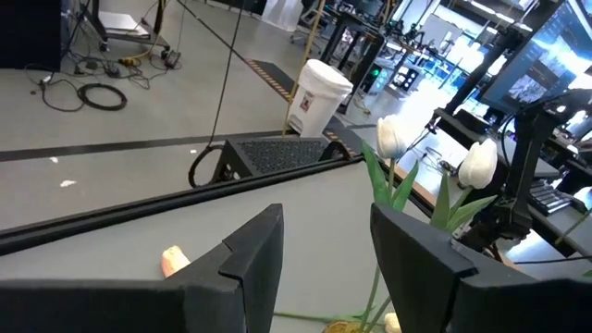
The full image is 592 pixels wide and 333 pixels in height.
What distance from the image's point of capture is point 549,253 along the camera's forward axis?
1.013 metres

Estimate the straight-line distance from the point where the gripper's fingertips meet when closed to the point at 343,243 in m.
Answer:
0.490

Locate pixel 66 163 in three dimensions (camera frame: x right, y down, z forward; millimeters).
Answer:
(-1123, -30, 1435)

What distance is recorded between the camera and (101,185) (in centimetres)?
143.0

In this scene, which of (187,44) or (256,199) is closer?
(256,199)

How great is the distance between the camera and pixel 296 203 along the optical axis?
60.9cm

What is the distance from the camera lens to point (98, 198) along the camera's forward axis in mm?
1366

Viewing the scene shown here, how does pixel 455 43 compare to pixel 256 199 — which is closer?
pixel 256 199

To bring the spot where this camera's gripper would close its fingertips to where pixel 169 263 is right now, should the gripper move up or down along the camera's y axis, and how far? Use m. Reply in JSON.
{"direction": "down", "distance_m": 0.097}

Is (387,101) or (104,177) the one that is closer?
(104,177)

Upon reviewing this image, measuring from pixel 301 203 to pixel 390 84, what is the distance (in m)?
4.495

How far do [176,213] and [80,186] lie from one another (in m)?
1.233

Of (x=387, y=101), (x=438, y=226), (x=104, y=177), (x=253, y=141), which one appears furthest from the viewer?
(x=387, y=101)

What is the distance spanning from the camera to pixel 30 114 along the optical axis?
5.154 feet

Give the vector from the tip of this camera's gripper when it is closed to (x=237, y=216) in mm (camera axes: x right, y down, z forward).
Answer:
(-114, 61, 399)

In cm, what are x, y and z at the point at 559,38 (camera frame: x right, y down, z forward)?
(95.7, -48.1, 108.9)

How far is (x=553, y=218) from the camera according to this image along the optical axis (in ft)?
3.493

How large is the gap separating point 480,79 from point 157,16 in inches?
104.16

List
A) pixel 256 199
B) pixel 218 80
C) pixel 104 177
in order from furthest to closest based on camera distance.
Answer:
pixel 218 80 → pixel 104 177 → pixel 256 199

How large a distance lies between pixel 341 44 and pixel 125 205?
4540 mm

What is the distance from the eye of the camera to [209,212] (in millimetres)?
489

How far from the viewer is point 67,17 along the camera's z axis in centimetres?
185.3

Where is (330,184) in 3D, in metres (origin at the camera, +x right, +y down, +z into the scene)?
(0.078, 0.036, 0.723)

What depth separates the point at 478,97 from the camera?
1148 mm

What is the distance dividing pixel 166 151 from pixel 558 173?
208.1cm

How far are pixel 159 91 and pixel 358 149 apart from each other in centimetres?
183.4

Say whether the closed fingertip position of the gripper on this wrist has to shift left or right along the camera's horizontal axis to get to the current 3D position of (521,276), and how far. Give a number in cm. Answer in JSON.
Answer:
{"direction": "right", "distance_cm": 3.4}
